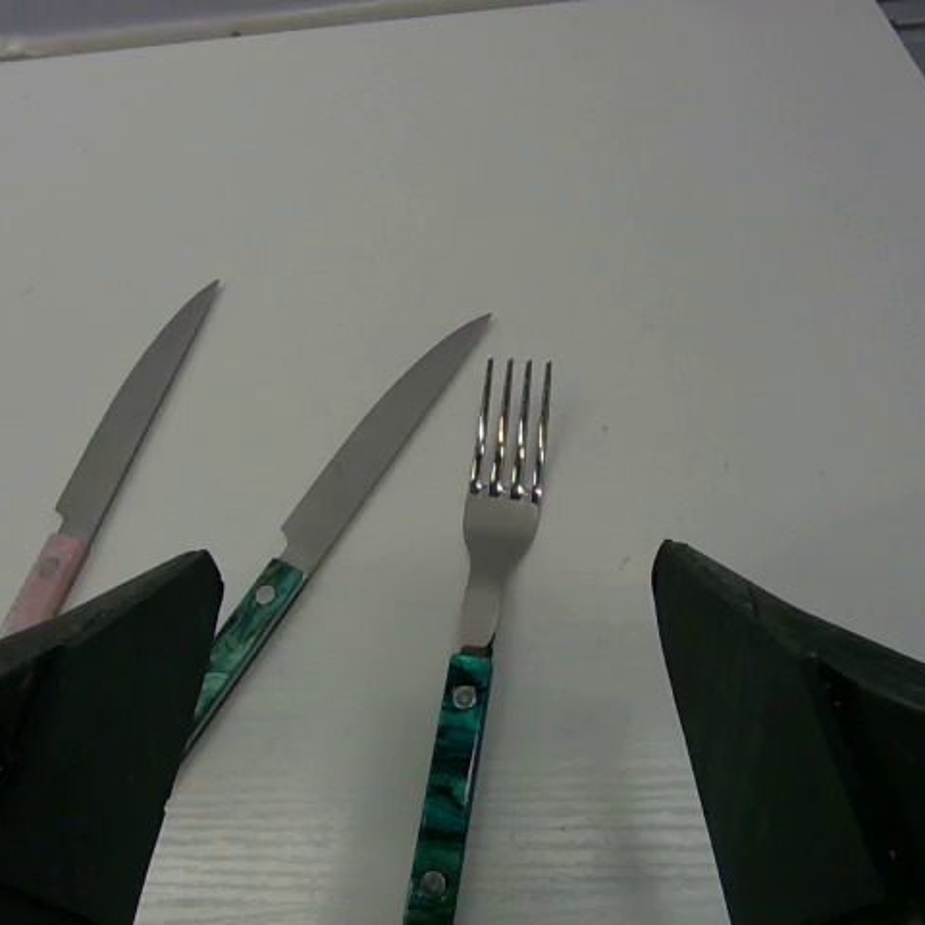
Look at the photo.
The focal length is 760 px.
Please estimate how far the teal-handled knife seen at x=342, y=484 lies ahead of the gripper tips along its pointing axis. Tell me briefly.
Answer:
7.9 cm from the fingertips.
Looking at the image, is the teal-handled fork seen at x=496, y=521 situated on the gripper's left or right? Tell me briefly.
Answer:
Right for the teal-handled fork seen at x=496, y=521.
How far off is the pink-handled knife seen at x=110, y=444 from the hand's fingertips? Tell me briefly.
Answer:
I'd put it at 17.3 cm.
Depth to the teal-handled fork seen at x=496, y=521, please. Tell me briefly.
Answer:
That's 24.6 cm.
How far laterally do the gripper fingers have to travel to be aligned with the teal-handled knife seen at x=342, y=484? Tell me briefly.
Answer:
Something like 3.4 cm left.
